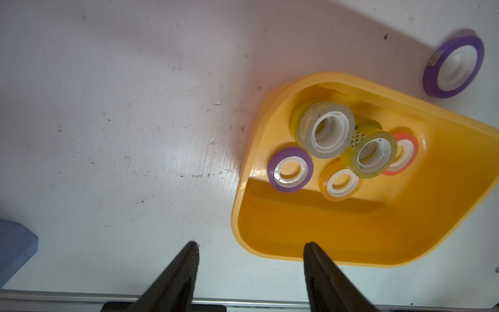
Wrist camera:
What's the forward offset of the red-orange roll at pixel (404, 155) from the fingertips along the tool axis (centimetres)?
Looking down the gripper's axis, the fingertips are behind the red-orange roll at pixel (404, 155) by 12.8 cm.

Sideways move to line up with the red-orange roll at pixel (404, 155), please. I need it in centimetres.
Taken left-right from the claw, the red-orange roll at pixel (404, 155) is located 19.0 cm right.

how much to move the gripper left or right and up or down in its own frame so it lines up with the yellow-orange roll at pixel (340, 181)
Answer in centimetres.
The alignment correction needed for the yellow-orange roll at pixel (340, 181) in the gripper's own frame is 11.7 cm right and 4.2 cm down.

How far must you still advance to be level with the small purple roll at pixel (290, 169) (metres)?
The remaining forward travel before the fingers are even with the small purple roll at pixel (290, 169) is 0.116 m.

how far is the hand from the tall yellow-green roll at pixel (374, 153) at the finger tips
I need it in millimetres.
Measured from the fingertips, the tall yellow-green roll at pixel (374, 153) is 166 mm away.

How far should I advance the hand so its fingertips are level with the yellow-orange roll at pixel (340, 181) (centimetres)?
Along the tool axis, the yellow-orange roll at pixel (340, 181) sits beyond the tool tip by 12.3 cm.

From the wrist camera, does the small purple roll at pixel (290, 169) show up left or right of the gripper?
From the hand's current position, the small purple roll at pixel (290, 169) is to the right.

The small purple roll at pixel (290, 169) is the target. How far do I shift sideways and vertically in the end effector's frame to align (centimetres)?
Aligning the claw with the small purple roll at pixel (290, 169) in the gripper's own frame takes 4.9 cm right and 2.1 cm down.

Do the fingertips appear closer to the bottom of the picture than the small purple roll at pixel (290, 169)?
Yes.

